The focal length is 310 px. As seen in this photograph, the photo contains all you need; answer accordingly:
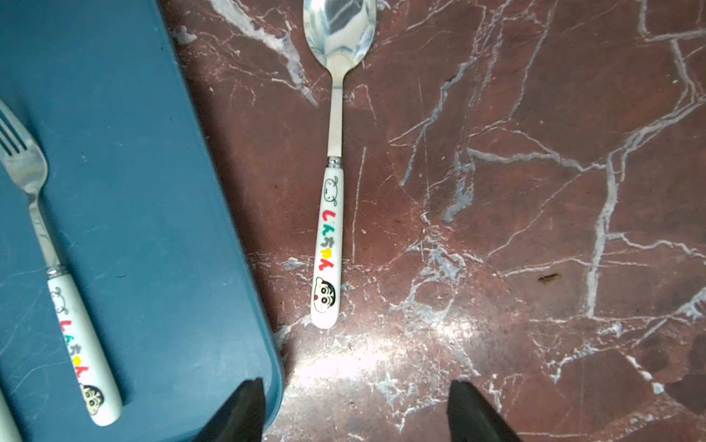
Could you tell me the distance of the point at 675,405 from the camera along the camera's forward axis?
0.176 metres

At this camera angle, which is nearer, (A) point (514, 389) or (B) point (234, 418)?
(B) point (234, 418)

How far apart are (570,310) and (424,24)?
0.167 meters

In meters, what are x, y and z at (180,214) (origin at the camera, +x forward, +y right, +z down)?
(0.176, -0.097, -0.003)

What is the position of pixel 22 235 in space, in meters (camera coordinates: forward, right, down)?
(0.180, -0.190, 0.008)

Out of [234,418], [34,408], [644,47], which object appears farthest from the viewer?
[34,408]

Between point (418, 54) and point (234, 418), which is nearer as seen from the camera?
point (234, 418)

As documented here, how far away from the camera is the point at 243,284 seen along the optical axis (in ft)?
0.583

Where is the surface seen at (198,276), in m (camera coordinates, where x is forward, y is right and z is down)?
(0.178, -0.088, 0.029)

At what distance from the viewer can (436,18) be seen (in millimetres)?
166

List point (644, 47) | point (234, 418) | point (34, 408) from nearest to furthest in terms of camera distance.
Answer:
point (234, 418)
point (644, 47)
point (34, 408)

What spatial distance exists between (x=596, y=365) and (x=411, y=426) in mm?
110

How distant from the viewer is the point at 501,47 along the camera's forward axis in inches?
6.50

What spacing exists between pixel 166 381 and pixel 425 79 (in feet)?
0.718

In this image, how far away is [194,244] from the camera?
0.177m

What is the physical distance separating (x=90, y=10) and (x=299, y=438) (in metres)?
0.255

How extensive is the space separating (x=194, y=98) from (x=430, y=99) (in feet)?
0.429

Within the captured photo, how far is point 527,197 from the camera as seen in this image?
171 millimetres

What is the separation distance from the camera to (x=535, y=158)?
0.555ft

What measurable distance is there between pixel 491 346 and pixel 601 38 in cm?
16.4

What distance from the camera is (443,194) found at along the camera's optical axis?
0.568 ft

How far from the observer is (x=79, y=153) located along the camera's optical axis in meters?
0.175

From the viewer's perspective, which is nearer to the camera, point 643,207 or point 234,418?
point 234,418
